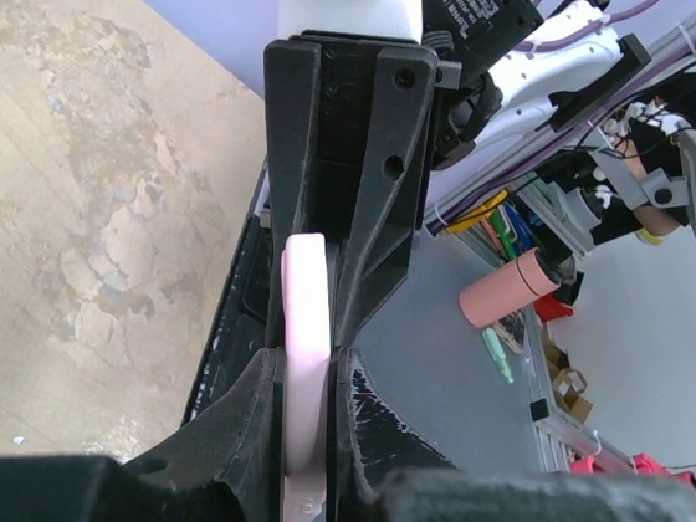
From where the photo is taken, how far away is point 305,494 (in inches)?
5.19

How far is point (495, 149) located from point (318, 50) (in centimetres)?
61.2

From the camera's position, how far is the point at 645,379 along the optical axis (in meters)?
2.424

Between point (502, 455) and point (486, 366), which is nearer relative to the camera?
point (502, 455)

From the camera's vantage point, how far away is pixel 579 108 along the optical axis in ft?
1.685

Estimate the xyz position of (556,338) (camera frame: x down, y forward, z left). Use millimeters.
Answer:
(414, 2848, -1107)

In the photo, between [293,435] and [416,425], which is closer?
[293,435]

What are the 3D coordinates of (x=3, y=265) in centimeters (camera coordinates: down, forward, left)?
(0.3, 36.3, 23.9)

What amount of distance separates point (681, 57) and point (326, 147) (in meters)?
0.624

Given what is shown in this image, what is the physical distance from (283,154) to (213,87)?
0.500 meters

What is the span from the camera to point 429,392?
2.079 ft

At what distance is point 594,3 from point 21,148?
49.3 centimetres

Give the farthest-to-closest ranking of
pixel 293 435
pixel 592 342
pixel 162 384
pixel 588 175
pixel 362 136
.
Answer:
pixel 592 342
pixel 588 175
pixel 162 384
pixel 362 136
pixel 293 435

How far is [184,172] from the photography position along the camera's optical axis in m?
0.540

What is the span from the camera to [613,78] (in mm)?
481

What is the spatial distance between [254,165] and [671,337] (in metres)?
2.456

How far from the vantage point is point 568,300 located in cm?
284.0

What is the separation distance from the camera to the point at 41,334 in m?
0.358

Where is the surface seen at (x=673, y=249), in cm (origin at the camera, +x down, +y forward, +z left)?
(-5.8, 263.7, -160.1)

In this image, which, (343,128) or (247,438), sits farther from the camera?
(343,128)

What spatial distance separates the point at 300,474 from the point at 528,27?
236 mm

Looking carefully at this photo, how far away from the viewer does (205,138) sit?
0.593 m

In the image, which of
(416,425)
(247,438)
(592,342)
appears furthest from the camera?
(592,342)
